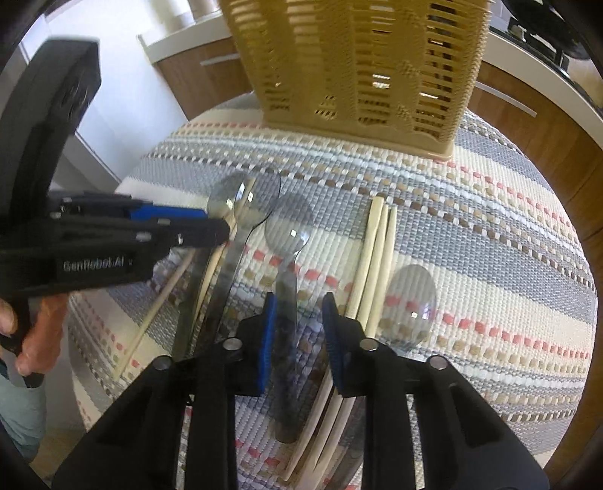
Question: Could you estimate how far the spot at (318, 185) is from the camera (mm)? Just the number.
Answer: 167

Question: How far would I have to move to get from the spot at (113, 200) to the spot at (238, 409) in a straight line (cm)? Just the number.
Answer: 16.0

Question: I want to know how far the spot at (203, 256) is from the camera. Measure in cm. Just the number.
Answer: 15.9

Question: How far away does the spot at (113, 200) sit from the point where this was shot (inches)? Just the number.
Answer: 4.7

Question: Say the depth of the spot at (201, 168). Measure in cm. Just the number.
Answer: 20.2

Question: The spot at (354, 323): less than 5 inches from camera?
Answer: Yes.

